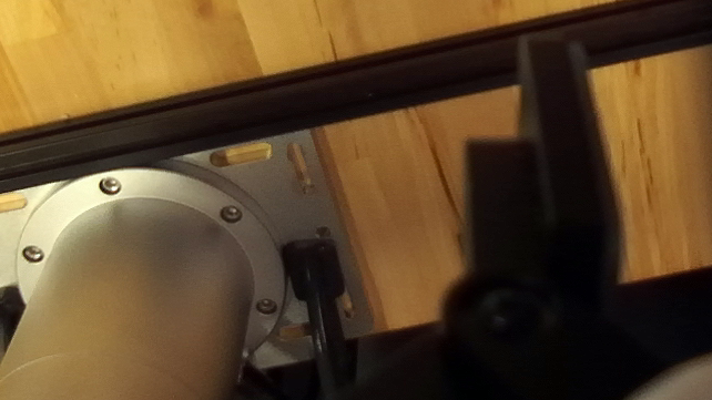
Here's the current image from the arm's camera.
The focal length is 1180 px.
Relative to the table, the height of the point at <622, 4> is 0.000 meters.
